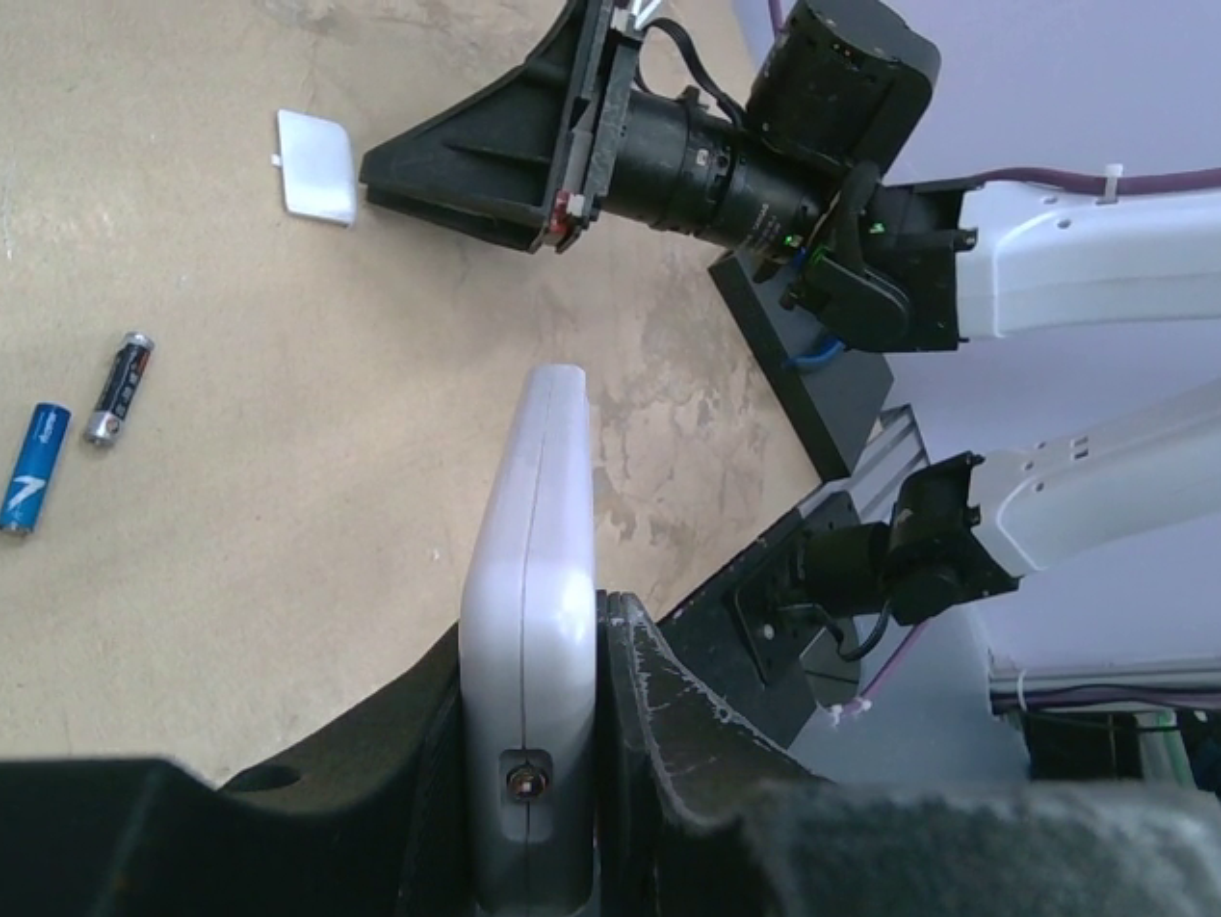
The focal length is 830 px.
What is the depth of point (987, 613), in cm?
83.9
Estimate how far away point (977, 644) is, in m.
0.829
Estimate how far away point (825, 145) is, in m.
0.355
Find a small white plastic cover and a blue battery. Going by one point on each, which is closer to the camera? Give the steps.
Small white plastic cover: pixel (314, 143), depth ≈ 37.3 cm
Blue battery: pixel (41, 444), depth ≈ 26.3 cm
Depths: 26.3 < 37.3
Closer to the camera: blue battery
